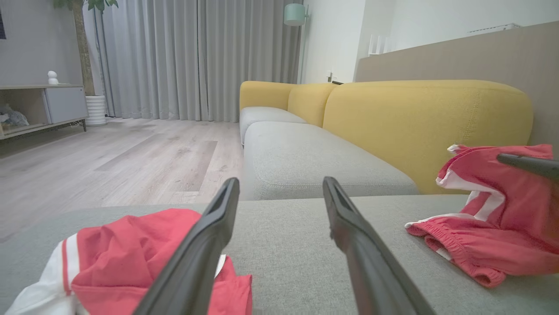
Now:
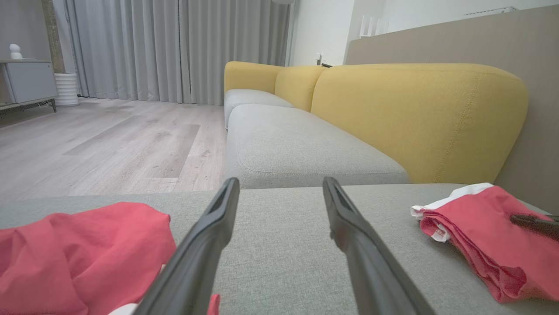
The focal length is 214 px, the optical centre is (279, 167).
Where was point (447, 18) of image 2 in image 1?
[453, 34]
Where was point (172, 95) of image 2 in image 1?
[191, 113]
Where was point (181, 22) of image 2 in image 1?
[199, 46]
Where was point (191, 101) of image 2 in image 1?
[208, 119]
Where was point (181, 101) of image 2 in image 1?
[199, 119]
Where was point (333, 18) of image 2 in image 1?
[342, 38]
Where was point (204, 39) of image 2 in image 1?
[221, 61]
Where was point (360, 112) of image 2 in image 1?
[370, 127]
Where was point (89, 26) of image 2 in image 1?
[117, 53]
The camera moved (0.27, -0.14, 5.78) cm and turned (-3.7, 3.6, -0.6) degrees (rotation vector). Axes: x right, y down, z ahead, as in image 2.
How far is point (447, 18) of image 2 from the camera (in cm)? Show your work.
In image 1: (453, 34)
Lens distortion: too large to triangulate
Depth by eye ≈ 116.2 cm
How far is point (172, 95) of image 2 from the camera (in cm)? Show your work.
In image 1: (191, 113)
Lens distortion: small
Without the rotation = (191, 113) rotated by (3.7, -3.6, 0.6) degrees = (174, 95)
Shift in x = 174 − 172 = 2 px, too small to triangulate
Depth by eye ≈ 315.3 cm
